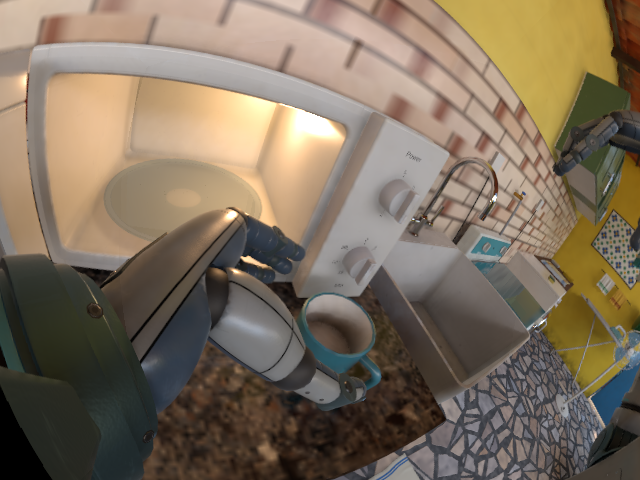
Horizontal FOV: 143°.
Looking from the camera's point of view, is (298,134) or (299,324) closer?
(299,324)

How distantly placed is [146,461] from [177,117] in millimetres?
532

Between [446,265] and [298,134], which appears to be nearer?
[298,134]

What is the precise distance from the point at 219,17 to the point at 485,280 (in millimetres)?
1166

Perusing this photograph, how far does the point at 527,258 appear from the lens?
5.463 ft

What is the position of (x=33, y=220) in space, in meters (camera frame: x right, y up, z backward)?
(-0.267, 0.018, -0.129)

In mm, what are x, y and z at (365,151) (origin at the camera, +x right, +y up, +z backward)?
(45, 88, -241)

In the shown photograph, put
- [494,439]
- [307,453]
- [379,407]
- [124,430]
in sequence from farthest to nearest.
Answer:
[494,439], [379,407], [307,453], [124,430]

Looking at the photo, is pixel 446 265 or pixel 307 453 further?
pixel 446 265

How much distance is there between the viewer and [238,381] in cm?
23.3

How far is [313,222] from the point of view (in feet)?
1.012

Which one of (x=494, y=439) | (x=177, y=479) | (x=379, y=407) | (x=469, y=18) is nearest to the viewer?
(x=177, y=479)

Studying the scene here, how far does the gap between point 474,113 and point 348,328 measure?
0.842 meters

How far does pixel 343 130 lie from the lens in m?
0.252

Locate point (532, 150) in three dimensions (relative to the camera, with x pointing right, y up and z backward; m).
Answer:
(1.088, 0.458, -0.938)

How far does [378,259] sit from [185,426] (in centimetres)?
31.1

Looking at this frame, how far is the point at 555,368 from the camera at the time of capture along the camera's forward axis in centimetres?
201.0

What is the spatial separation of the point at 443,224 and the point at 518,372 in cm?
209.6

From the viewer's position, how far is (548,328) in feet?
8.409

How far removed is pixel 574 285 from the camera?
230.5 cm

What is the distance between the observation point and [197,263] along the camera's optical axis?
7.4 cm

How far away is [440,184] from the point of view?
2.577 ft

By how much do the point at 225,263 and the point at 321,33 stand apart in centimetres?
57.6
